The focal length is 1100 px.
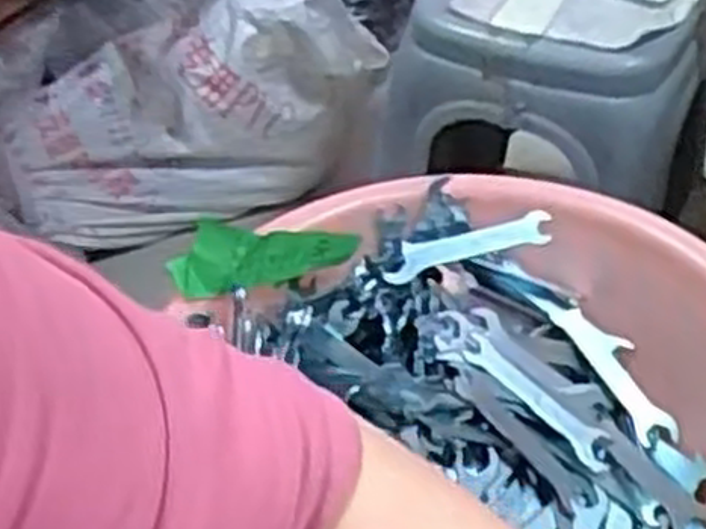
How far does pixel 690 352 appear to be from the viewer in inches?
26.78

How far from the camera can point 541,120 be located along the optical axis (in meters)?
1.177

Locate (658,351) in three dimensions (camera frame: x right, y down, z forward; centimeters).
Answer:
(19.4, 5.6, 70.6)

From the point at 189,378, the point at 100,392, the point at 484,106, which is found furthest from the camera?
the point at 484,106

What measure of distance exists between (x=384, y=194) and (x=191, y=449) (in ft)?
1.580

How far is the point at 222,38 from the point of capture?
1.431m

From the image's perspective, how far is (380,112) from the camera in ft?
5.110

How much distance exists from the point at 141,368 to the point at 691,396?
0.494 meters

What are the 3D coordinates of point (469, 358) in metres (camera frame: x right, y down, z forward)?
(0.072, 0.059, 0.686)

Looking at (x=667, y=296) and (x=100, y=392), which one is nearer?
(x=100, y=392)

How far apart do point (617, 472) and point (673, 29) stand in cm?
59.6

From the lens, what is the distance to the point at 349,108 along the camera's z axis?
1.526 m

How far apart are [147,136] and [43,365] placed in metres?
1.303

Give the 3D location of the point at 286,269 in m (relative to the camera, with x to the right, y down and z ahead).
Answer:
(-0.043, 0.004, 0.700)

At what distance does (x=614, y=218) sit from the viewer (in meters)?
0.703

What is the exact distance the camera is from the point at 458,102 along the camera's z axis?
1.192 meters

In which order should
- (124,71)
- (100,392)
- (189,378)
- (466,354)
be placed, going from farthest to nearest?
1. (124,71)
2. (466,354)
3. (189,378)
4. (100,392)

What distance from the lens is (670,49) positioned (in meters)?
1.122

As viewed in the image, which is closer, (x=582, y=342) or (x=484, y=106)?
(x=582, y=342)

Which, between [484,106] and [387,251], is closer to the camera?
[387,251]

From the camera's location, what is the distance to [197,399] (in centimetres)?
27.4

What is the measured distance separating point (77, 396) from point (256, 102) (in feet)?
4.058

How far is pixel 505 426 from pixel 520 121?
0.566m
